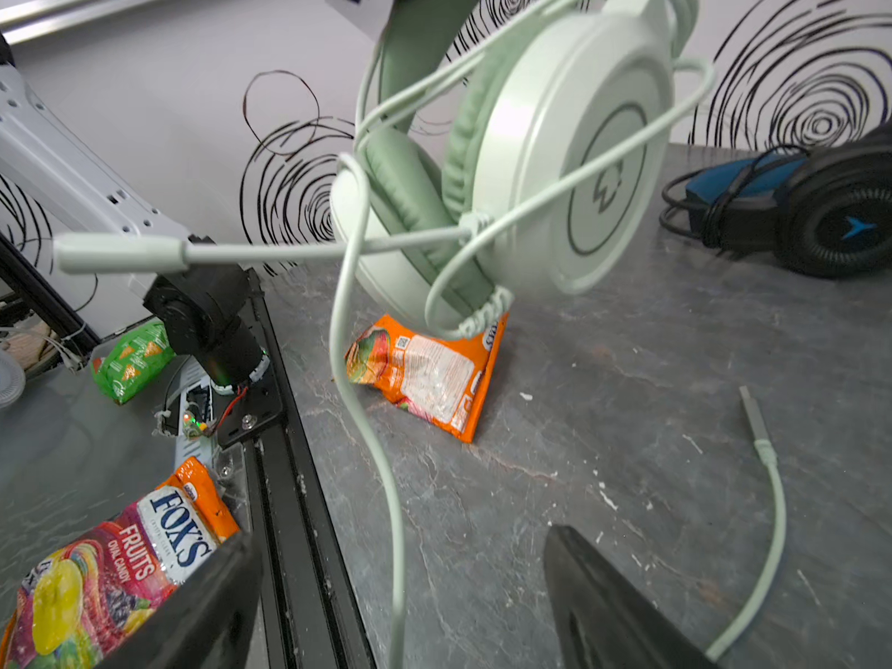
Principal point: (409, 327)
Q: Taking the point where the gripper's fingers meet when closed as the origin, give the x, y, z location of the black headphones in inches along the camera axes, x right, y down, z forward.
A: [13.7, -5.6, 7.8]
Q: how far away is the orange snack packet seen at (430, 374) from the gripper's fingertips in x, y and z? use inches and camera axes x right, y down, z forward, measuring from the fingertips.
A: [1.0, -0.6, 9.3]
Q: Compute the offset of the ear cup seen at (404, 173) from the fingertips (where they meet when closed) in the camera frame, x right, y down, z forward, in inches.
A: [0.1, -4.4, 2.3]
